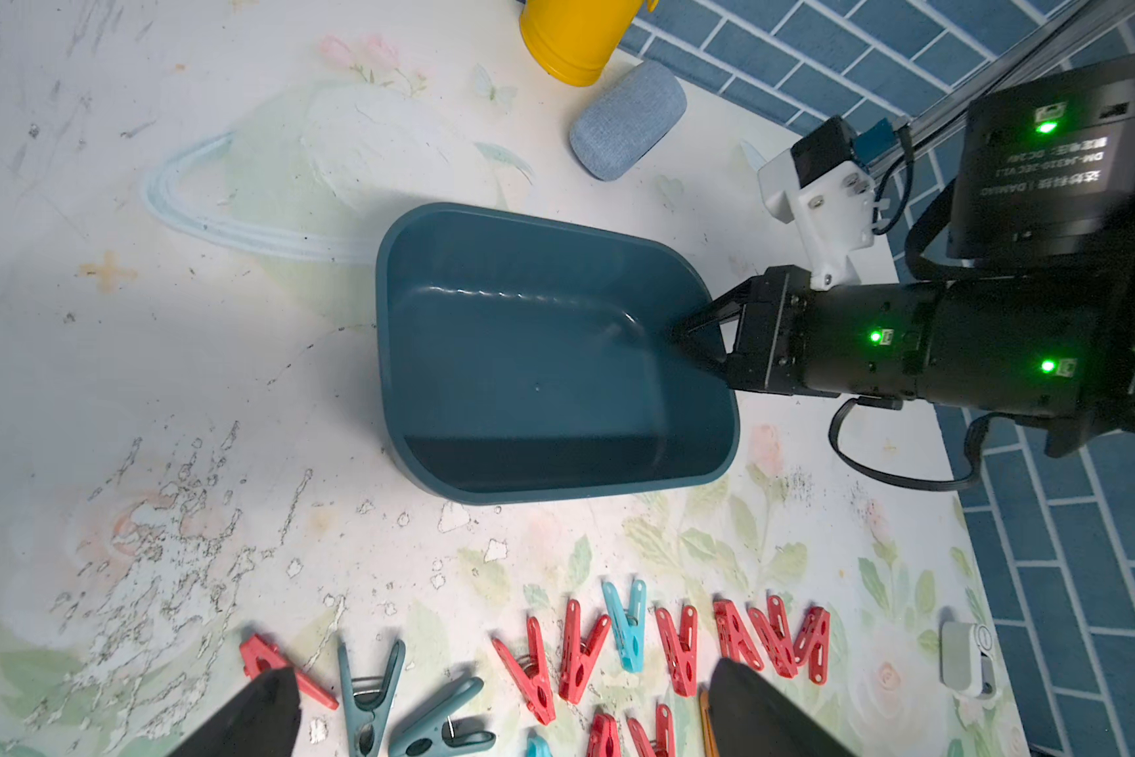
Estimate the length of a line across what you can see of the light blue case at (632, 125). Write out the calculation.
Actual span ~ 6.1 cm
Opposite edges: (603, 94), (652, 146)
Span in the image = sqrt((652 - 603)**2 + (146 - 94)**2) = 71 px
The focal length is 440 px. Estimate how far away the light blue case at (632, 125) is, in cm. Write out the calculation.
Distance = focal length * actual span / span in the image = 440 * 6.1 / 71 = 37.8 cm
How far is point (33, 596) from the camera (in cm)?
20.0
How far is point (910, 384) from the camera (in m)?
0.212
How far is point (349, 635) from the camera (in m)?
0.245
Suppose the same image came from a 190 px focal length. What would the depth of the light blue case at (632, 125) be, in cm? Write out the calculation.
Distance = focal length * actual span / span in the image = 190 * 6.1 / 71 = 16.3 cm
